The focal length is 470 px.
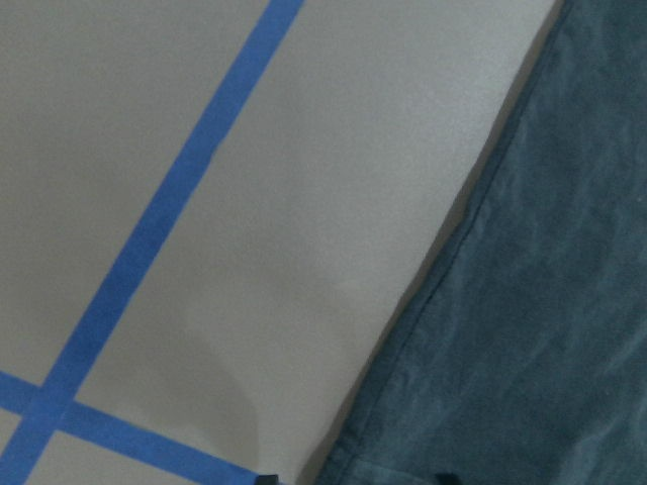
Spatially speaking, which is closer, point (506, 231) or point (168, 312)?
point (168, 312)

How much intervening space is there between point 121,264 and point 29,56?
6.8 cm

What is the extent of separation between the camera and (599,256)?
0.674 feet

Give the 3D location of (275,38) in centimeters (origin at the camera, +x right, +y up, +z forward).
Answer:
(-1.7, 7.1, 16.2)

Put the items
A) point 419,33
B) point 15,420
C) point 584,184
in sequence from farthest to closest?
point 584,184
point 419,33
point 15,420

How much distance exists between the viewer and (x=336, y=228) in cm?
17.1

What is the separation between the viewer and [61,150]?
0.14 m

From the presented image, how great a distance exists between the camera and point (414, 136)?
0.18m

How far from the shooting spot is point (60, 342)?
0.15 metres

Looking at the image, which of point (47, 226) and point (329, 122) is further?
point (329, 122)

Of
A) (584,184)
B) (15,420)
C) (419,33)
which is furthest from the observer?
(584,184)

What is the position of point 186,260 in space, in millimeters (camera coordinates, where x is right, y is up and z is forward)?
(-46, -5, 156)

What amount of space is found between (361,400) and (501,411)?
6.3cm

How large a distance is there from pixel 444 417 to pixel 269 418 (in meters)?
0.07

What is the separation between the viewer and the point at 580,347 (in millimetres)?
204

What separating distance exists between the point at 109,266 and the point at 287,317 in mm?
61

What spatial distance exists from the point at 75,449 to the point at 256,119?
121 mm

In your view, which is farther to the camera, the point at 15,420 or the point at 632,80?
the point at 632,80

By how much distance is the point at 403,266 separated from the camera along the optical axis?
7.04 inches

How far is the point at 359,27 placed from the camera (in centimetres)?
17.1

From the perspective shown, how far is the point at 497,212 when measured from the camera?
189 millimetres

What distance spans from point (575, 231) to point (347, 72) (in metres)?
0.12

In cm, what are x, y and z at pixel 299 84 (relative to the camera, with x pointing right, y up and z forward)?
(-0.9, 5.7, 16.5)
